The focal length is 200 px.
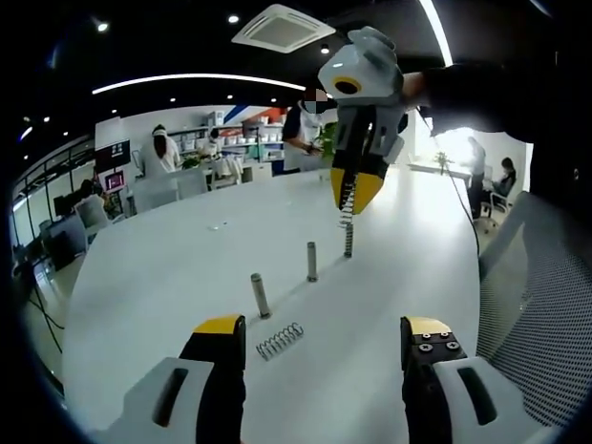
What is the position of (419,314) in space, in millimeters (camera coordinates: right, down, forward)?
(151, 114, 195)

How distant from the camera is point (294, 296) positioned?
256mm

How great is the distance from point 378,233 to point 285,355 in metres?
0.35

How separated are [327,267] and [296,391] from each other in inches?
8.25

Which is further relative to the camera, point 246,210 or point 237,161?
point 237,161

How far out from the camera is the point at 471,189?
203.4 centimetres

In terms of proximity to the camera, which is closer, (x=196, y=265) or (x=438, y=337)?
(x=438, y=337)

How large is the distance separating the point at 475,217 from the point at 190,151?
4890 mm

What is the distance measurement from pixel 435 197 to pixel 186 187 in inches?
51.75

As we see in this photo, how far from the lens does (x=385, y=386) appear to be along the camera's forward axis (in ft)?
0.40

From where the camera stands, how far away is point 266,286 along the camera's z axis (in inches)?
10.98

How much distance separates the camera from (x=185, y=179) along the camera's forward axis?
1.05 meters

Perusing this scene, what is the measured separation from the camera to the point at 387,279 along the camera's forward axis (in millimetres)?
273

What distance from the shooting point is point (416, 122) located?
115.56 inches

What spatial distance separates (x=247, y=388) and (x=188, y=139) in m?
4.12

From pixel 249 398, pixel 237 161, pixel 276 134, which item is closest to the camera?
pixel 249 398

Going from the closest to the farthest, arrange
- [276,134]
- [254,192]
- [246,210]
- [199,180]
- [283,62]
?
[246,210]
[254,192]
[199,180]
[283,62]
[276,134]

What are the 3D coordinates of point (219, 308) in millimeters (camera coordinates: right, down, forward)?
(-102, 111, 232)

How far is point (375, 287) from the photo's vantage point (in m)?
0.26

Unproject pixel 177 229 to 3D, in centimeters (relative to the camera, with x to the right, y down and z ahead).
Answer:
(-35.5, 1.9, 52.6)

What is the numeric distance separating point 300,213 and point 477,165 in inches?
119.65

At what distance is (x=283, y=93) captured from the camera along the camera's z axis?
4164 millimetres

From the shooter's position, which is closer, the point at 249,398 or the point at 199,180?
the point at 249,398
